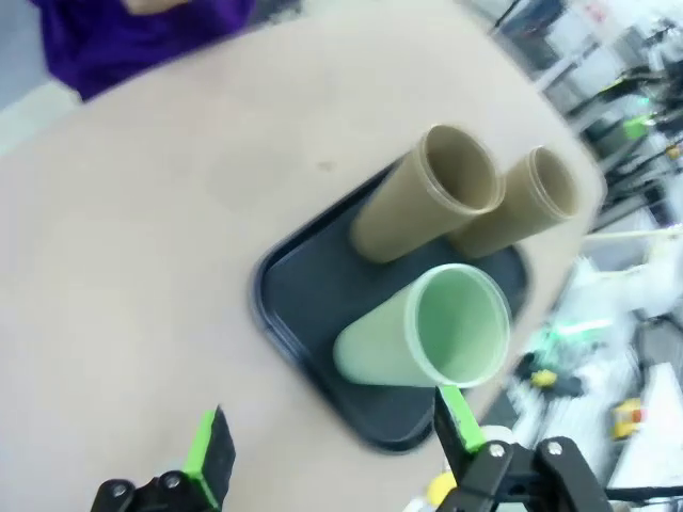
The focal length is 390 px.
| the brown cup at x=459, y=170 est. width | 7.3 centimeters |
